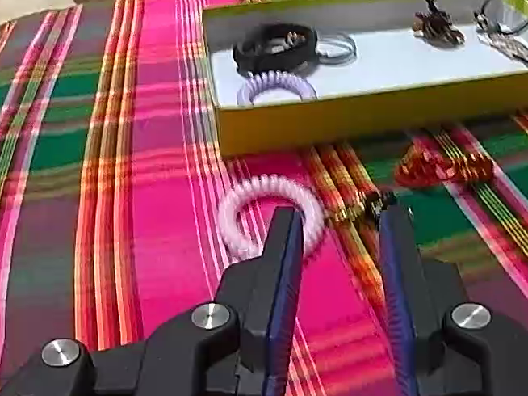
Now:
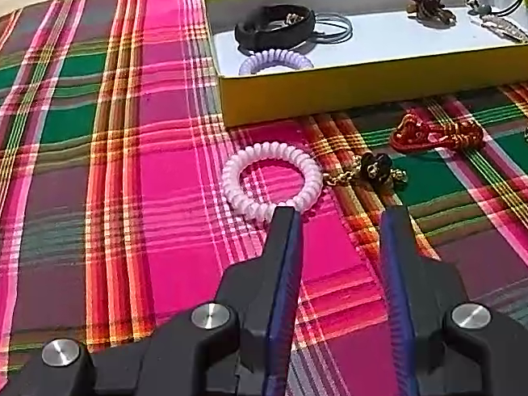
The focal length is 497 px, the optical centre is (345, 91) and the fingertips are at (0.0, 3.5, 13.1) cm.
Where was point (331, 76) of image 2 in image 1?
[334, 105]
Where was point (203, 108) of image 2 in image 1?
[199, 136]
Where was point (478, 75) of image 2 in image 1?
[487, 102]
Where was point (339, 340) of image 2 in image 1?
out of view
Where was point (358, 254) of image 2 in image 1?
[360, 300]
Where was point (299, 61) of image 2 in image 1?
[301, 86]
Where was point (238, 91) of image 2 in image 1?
[236, 121]
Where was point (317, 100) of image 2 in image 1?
[319, 129]
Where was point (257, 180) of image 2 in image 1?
[255, 219]
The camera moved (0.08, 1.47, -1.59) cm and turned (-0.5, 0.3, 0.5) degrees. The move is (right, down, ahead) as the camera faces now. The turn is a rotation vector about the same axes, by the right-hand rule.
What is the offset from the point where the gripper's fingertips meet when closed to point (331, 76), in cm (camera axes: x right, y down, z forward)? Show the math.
Same point in image 1: (334, 105)
Lens distortion: small
With the camera's turn undone = (334, 105) rotated by (0.5, -0.3, -0.5) degrees = (332, 101)
Parallax in y = 101 - 76 = 25 px
Pixels from centre = 101 - 91 = 10 px
Depth = (focal length * move down - pixels from centre * move ahead) / parallax = (497 * 1.47 - 10 * (-1.59)) / 25 = (730.59 - (-15.9)) / 25 = 746.49 / 25 = 29.9 cm
Right of the camera = (x - centre x) * depth / focal length = (331 - 345) * 29.9 / 497 = -0.8 cm
Down from the camera = (y - centre y) * depth / focal length = (76 - 91) * 29.9 / 497 = -0.9 cm
From the fingertips = (right, down, depth) - fingertips = (-0.8, -0.9, 29.9) - (0.0, 3.5, 13.1) = (-0.8, -4.4, 16.8) cm
Between the fingers? no
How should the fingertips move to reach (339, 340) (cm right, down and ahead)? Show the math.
Same point in image 1: out of view, so can't triangulate
Estimated depth ≈ 17.9 cm
Right of the camera ≈ -0.2 cm
Down from the camera ≈ 9.8 cm
From the fingertips = (right, down, depth) - fingertips = (-0.2, 9.8, 17.9) - (0.0, 3.5, 13.1) = (-0.2, 6.3, 4.8) cm
Between the fingers? no
